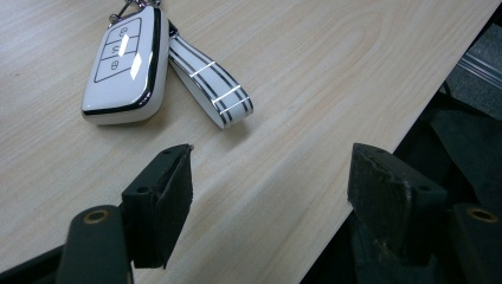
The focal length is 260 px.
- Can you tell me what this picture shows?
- A white car key fob with a striped strap lies on a light wood-grain table, with two dark gripper fingers in the foreground.
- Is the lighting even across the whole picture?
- No, the right edge is much darker.
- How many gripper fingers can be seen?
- There are two gripper fingers.
